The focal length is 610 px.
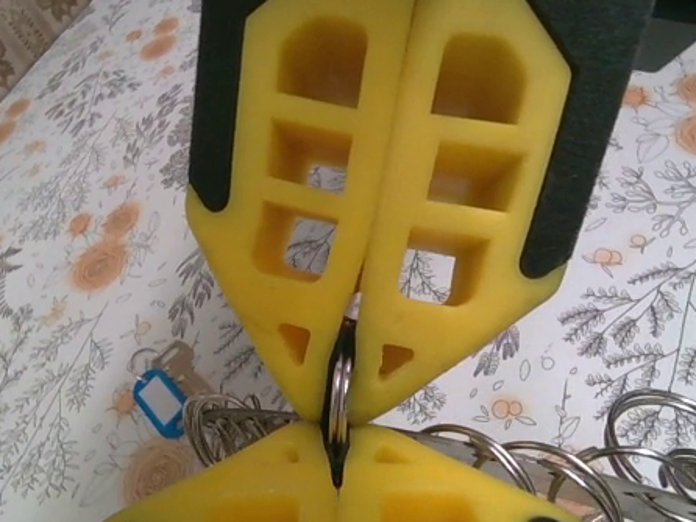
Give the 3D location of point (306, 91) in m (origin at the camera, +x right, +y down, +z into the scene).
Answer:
(-0.006, -0.025, 0.089)

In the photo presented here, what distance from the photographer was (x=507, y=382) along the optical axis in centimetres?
29.5

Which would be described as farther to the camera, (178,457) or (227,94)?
(178,457)

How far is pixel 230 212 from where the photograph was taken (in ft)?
0.263

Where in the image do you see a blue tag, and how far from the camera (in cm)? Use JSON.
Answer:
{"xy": [158, 404], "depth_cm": 33.8}

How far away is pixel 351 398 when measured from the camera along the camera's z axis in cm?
8.6

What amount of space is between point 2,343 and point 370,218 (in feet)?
1.336

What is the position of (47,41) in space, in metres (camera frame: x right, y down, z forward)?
(-0.374, -0.273, 0.725)

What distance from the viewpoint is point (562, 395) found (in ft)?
0.935

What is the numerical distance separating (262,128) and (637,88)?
0.380 meters

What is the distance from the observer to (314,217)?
0.081m

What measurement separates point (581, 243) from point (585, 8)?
0.915ft

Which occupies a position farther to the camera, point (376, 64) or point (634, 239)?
point (634, 239)

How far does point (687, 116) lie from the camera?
0.364m

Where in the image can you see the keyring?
(340, 384)

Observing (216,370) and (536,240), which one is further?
(216,370)

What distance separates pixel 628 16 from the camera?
69 millimetres

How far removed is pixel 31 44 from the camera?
703 millimetres

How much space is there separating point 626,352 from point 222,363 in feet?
0.688
